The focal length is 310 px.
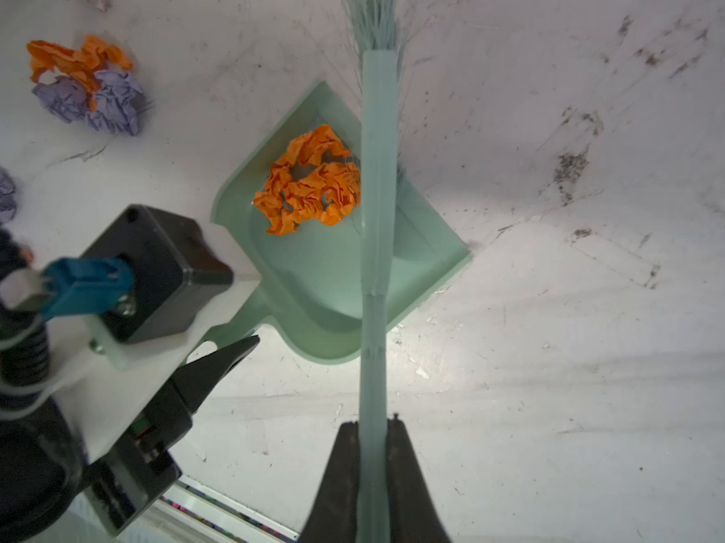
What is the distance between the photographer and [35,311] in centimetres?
7.5

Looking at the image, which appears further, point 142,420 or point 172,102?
point 172,102

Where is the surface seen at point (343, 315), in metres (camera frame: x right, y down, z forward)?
(-0.014, 0.030, 0.229)

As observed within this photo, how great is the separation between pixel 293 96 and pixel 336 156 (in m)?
0.05

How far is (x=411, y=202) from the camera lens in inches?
7.86

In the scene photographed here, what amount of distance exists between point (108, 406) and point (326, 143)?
0.539 feet

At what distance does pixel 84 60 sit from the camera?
0.23m

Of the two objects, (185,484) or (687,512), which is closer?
(687,512)

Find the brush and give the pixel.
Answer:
(377, 188)

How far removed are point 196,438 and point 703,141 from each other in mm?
422

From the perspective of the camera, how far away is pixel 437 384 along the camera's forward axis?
0.718 ft

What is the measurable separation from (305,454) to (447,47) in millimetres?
301

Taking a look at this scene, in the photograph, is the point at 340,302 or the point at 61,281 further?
the point at 340,302

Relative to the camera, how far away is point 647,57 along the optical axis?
151 mm

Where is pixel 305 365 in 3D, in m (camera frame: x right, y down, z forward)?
(-0.046, 0.070, 0.248)

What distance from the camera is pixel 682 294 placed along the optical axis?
16.8 cm

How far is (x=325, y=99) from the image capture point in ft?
0.66

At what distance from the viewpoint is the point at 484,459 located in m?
0.22
